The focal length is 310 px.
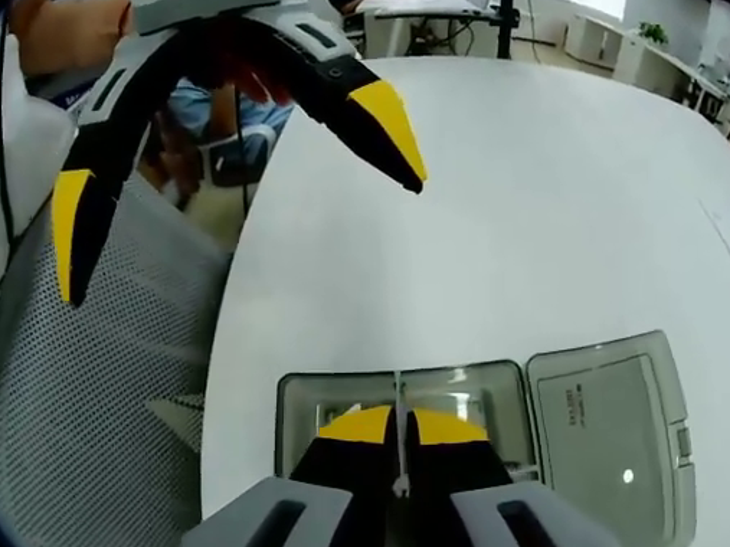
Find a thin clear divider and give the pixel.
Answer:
(400, 392)

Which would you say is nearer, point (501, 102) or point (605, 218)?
point (605, 218)

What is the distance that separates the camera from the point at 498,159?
0.279 metres

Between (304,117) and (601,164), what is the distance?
1.292ft

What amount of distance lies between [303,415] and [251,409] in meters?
0.055

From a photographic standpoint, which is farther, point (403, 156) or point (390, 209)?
point (390, 209)

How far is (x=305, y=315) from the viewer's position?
0.207 meters

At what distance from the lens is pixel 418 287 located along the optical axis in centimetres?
20.7

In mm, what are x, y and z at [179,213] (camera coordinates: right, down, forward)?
(-154, -48, 215)

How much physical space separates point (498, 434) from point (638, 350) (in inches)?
4.06

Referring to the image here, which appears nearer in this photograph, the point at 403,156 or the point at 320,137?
the point at 403,156

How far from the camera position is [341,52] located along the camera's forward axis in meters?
0.110

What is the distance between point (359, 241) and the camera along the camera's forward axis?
0.238 metres

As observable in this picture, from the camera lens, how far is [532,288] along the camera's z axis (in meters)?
0.192

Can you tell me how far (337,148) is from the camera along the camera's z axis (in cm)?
32.0

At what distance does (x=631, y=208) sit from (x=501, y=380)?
259 millimetres

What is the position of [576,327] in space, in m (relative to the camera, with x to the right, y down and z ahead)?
(0.143, 0.038, 0.170)

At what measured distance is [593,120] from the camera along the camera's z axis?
1.065ft
